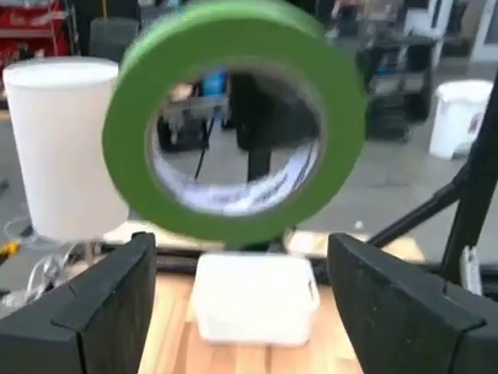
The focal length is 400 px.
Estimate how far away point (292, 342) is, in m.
0.632
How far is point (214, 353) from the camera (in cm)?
62.4
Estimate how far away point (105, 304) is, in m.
0.068
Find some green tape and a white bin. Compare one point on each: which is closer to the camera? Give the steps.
Green tape: pixel (235, 31), depth ≈ 15.2 cm
White bin: pixel (461, 95), depth ≈ 337.6 cm
Compare the depths: 15.2 < 337.6
Closer to the camera: green tape
